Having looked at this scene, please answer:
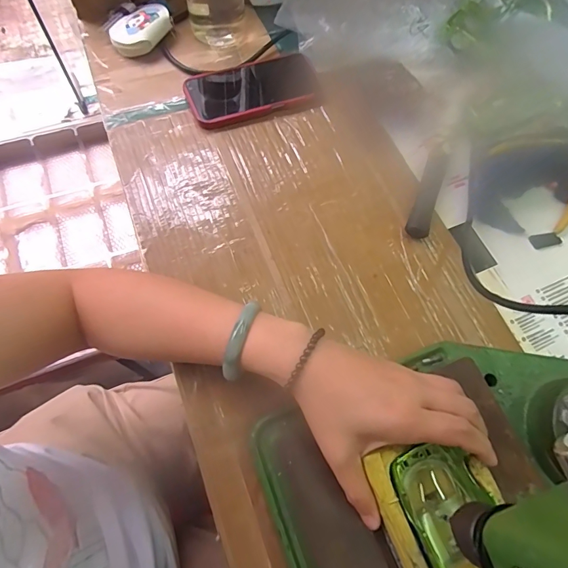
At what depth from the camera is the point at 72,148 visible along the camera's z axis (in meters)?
0.757

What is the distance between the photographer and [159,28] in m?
0.468

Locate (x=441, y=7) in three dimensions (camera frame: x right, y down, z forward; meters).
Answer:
(0.215, -0.378, 0.504)

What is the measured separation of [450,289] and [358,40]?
0.347m

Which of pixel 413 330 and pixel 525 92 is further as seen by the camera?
pixel 525 92

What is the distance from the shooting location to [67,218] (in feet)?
2.345

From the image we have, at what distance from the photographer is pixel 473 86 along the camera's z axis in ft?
1.639

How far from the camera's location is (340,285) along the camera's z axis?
401 mm

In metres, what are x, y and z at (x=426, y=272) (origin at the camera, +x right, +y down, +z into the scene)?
(0.149, -0.015, 0.412)

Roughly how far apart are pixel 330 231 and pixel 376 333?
11.6 centimetres

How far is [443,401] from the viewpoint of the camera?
275 millimetres

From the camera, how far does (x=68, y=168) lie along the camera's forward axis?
2.375 ft

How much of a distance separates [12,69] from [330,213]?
1.773m

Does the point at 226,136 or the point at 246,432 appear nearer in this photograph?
the point at 246,432

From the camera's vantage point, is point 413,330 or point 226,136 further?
point 226,136

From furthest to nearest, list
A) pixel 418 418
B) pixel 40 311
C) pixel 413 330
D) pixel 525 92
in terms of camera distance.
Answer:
pixel 525 92 → pixel 413 330 → pixel 40 311 → pixel 418 418

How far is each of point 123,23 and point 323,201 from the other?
0.347m

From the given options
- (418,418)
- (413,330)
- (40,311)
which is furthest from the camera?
(413,330)

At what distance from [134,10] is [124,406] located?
1.680 feet

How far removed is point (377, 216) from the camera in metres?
0.425

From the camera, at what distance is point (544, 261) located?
0.429m

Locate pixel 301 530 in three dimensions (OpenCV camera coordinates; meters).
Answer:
(0.012, 0.177, 0.302)

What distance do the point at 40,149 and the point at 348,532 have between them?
819 mm
